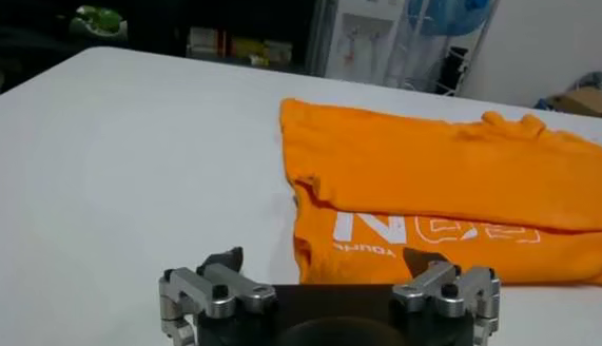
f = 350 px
distance from camera to point (595,77)? Answer in metres. Digits only.
2.13

distance from camera to point (133,37)? Answer in metres. Digits only.
1.35

distance from camera to point (302,271)? Answer in metres. Digits only.
0.24

distance from camera to point (229,71)? Answer in metres. Digits only.
0.55

distance from camera to point (127,122)? Answer in metres. Digits only.
0.37

distance from camera to point (318,63)? Answer in metres. Digits only.
1.71

